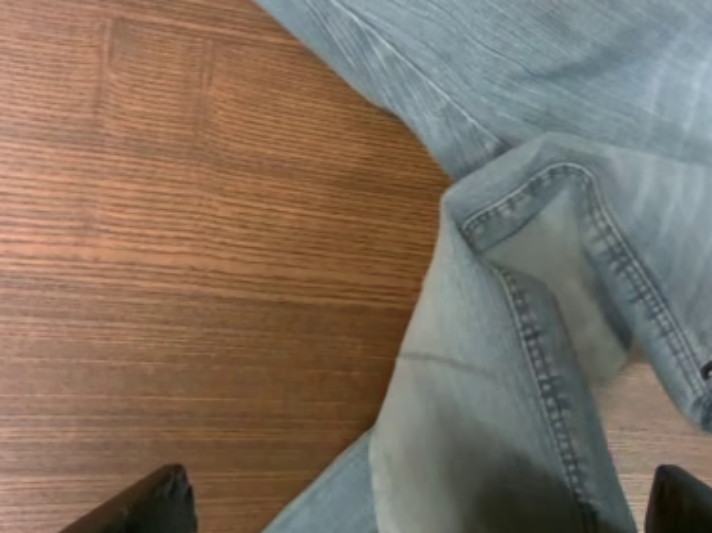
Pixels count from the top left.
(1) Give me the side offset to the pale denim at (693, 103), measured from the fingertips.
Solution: Right: 0.139 metres
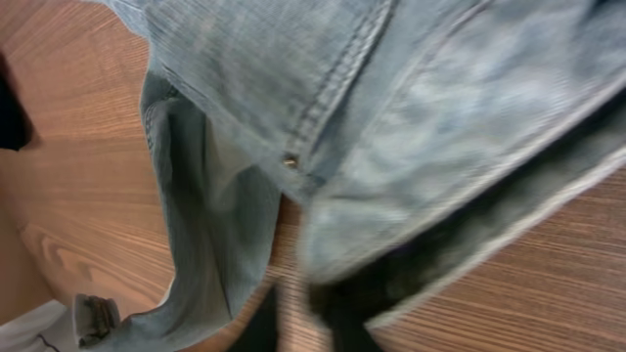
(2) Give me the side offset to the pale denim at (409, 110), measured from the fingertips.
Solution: Right: 0.034 metres
